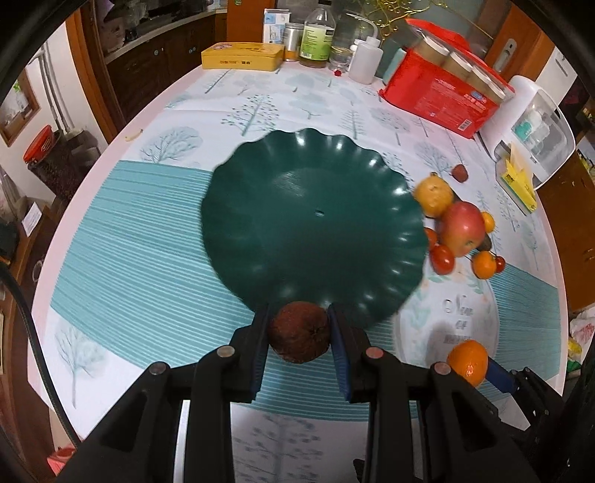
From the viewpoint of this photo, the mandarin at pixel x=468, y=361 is 12.8 centimeters away.
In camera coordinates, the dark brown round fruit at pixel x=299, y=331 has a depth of 9.9 centimeters.
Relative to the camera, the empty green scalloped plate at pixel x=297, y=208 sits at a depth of 23.8 centimeters.
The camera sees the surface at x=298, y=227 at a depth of 22.9 centimeters.
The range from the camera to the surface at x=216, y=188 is 21.6 centimeters.
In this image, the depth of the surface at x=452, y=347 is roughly 20.5 centimeters.
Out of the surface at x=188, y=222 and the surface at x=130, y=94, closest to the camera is the surface at x=188, y=222.
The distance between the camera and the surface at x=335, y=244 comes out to 22.8 centimeters.
